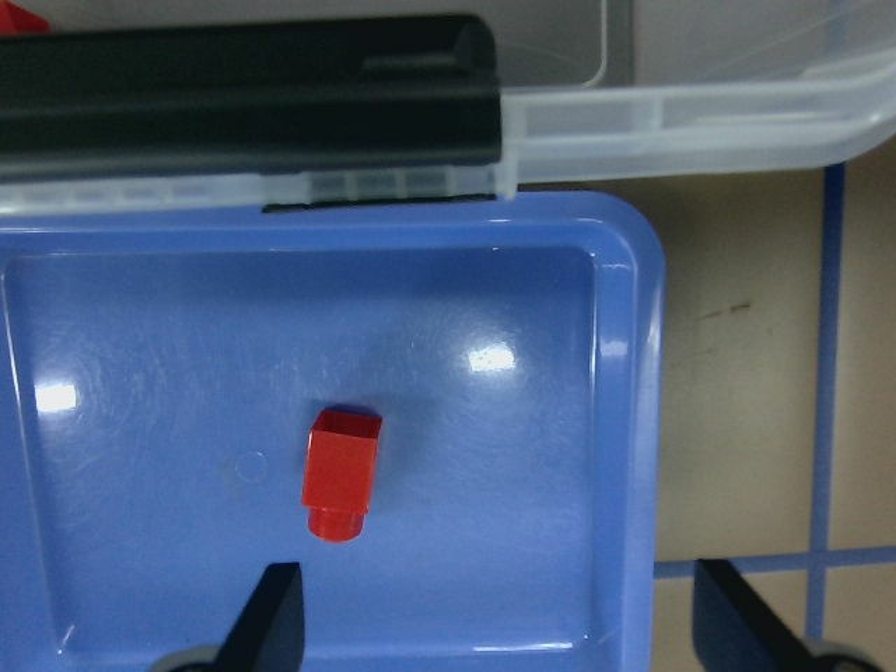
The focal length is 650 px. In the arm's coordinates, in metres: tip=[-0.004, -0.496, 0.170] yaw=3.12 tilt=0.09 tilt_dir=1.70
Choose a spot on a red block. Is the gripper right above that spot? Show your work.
Red block: at (340, 465)
Where the gripper would land: (472, 389)
Offset right in the picture ≈ -0.061 m
Offset up in the picture ≈ -0.027 m
Picture right, in the arm's axes = (cos(yaw), sin(yaw)) = (cos(3.12), sin(3.12)) = (-1.000, 0.022)
Picture up, in the arm's axes = (-sin(yaw), cos(yaw)) = (-0.022, -1.000)
Move = offset right · picture right + offset up · picture up = -0.061 · (-1.000, 0.022) + (-0.027) · (-0.022, -1.000) = (0.062, 0.026) m
Target = tip + move = (-0.004, -0.496) + (0.062, 0.026) = (0.058, -0.470) m
Length of the move = √(0.062² + 0.026²) = 0.067 m
Lined up (within 0.02 m)? 0.067 ≥ 0.02, so no
